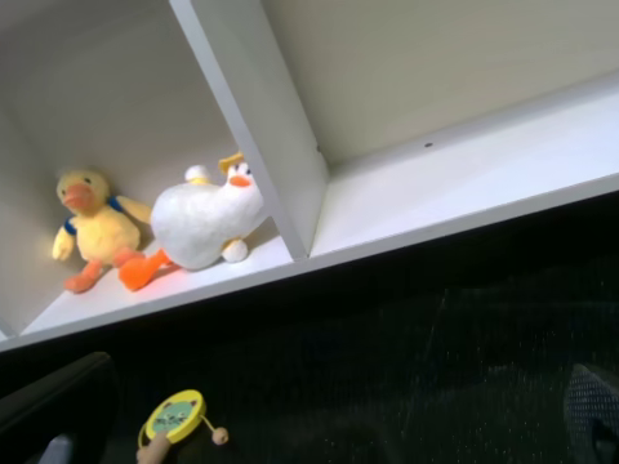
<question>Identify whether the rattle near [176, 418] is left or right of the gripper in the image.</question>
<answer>left</answer>
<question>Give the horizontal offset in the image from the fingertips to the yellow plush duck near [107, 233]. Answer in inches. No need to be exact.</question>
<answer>left: 9</answer>
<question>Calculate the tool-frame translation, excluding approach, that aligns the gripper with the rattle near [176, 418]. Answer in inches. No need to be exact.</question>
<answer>left: 5, then down: 8</answer>
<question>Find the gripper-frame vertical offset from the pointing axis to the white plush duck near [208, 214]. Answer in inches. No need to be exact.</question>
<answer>down: 3</answer>
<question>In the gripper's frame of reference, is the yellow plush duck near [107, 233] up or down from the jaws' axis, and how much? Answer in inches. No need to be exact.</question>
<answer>down: 5</answer>
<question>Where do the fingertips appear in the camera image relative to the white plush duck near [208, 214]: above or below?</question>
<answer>below</answer>
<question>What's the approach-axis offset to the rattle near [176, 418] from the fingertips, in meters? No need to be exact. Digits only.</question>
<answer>0.16</answer>
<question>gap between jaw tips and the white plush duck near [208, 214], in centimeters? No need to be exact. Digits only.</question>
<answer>27</answer>
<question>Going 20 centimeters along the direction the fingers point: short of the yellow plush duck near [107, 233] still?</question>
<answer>yep</answer>
